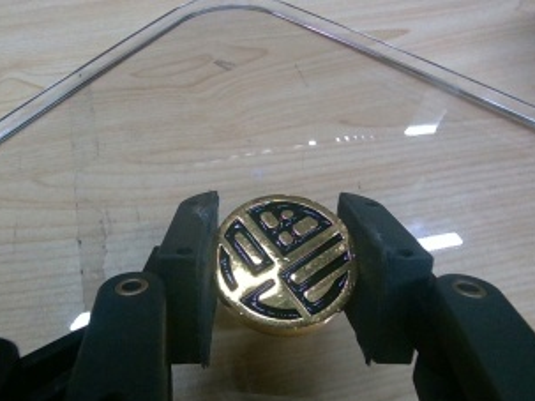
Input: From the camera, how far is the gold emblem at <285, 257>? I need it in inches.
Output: The camera is 2.9 in from the gold emblem at <285, 257>.
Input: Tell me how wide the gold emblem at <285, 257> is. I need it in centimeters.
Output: Looks like 2.6 cm.
